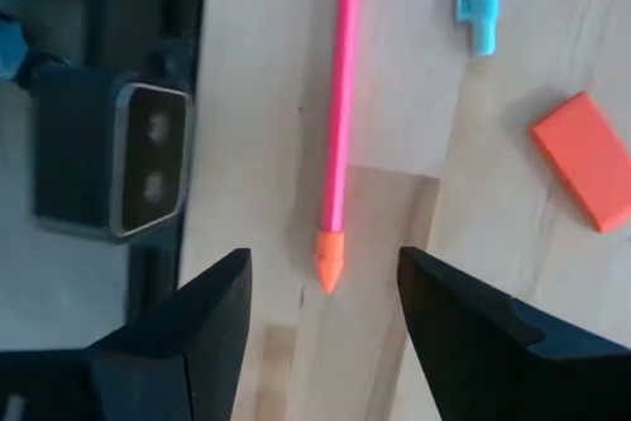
Which half of the photo would a careless crop have to discard to lose the orange-red eraser, right or left?
=> right
Calling sorted(objects, key=lambda o: o.y) on pixel coordinates with y pointing down, which is last, the orange-red eraser or the light blue pencil located at [476, 4]?
=> the orange-red eraser
A vertical line starts at the photo's centre and slides sideways. To reach a side edge without ever crossing the orange-red eraser, which way should it slide, right or left?
=> left
If the arm carries something sideways from the light blue pencil located at [476, 4] to the salmon-pink pencil located at [338, 104], which direction does it move across the picture, left or right?
=> left
Which side edge of the image is the light blue pencil located at [476, 4] close to, right or left?
=> right
